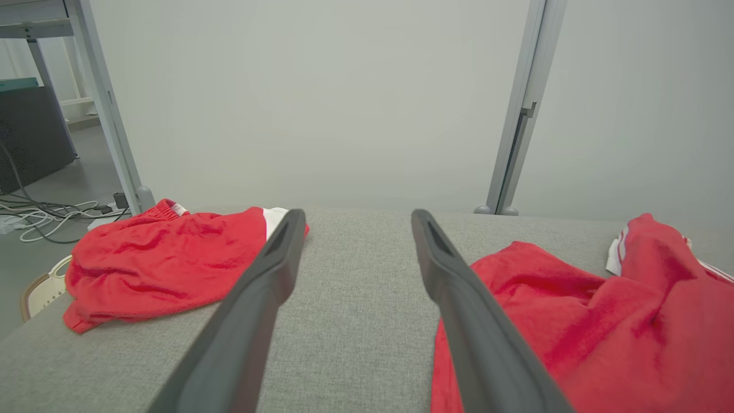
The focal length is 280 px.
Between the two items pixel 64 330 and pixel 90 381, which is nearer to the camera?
pixel 90 381

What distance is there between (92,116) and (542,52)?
352.7cm

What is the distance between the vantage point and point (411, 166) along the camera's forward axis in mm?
703

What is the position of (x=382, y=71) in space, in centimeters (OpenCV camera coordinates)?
(3.5, -28.0, 61.6)

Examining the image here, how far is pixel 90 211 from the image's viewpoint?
1118 millimetres

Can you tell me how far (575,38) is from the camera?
1.817 ft

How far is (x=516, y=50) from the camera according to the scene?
22.62 inches

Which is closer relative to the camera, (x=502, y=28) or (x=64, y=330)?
(x=64, y=330)

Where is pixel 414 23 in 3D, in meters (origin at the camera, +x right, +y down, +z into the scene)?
(0.098, -0.362, 0.572)

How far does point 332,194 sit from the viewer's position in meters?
0.756

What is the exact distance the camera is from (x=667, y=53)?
0.543m

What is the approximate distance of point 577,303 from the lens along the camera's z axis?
21.7cm

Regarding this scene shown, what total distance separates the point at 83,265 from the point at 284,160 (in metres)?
0.489

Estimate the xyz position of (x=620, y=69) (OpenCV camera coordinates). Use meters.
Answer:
(0.535, -0.273, 0.568)

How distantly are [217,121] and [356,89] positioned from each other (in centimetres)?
36.2

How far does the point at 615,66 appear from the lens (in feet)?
1.859

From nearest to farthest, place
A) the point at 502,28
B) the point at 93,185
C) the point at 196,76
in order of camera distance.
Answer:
the point at 502,28, the point at 196,76, the point at 93,185

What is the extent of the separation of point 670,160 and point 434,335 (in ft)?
2.651

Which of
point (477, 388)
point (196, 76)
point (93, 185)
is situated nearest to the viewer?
point (477, 388)

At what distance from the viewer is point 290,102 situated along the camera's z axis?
2.173 ft

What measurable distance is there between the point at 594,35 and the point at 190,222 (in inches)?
30.98

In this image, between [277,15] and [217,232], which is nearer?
[217,232]

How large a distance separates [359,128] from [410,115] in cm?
12.3
